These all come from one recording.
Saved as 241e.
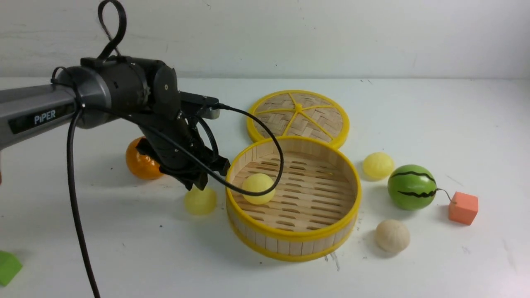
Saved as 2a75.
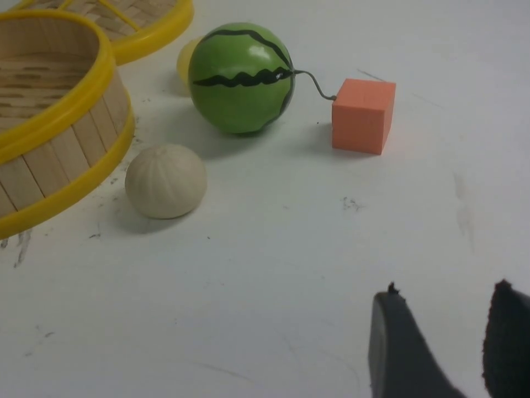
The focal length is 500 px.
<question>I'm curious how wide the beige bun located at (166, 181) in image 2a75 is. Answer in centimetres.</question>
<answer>5.1 cm</answer>
